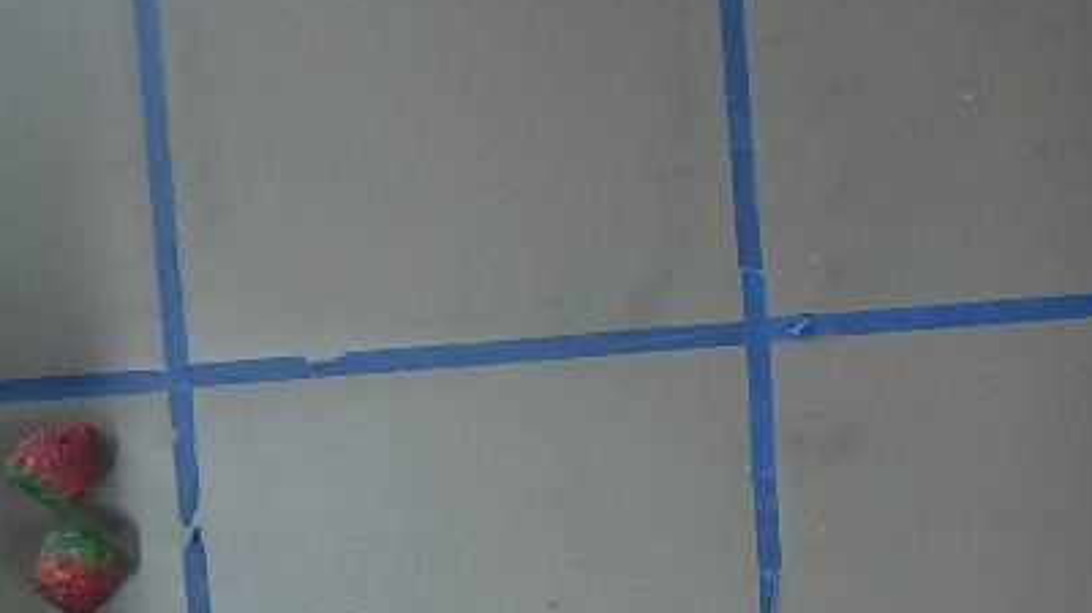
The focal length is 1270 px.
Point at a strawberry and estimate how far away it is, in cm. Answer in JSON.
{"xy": [80, 573], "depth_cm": 50.8}
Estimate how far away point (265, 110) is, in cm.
52.2
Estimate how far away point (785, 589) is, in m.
0.53
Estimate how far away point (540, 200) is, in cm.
52.3
